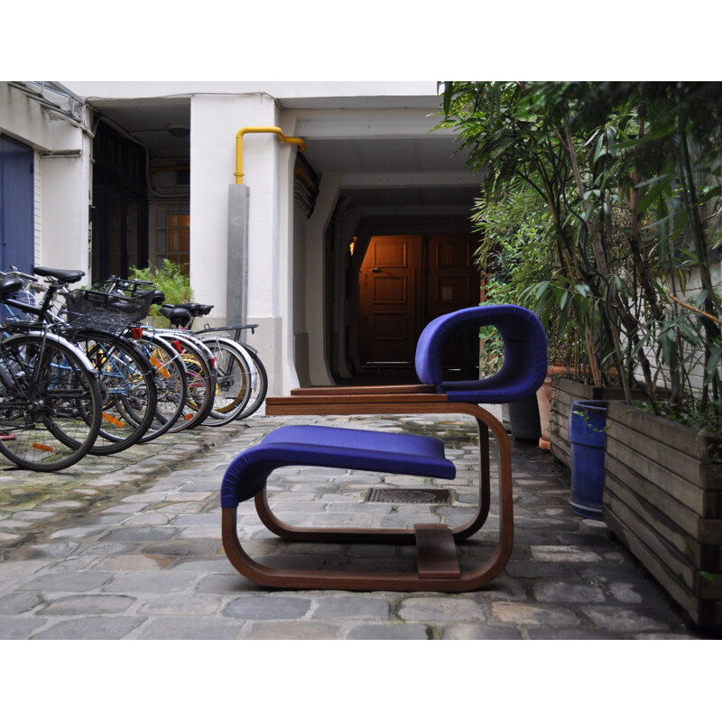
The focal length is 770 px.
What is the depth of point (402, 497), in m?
3.732
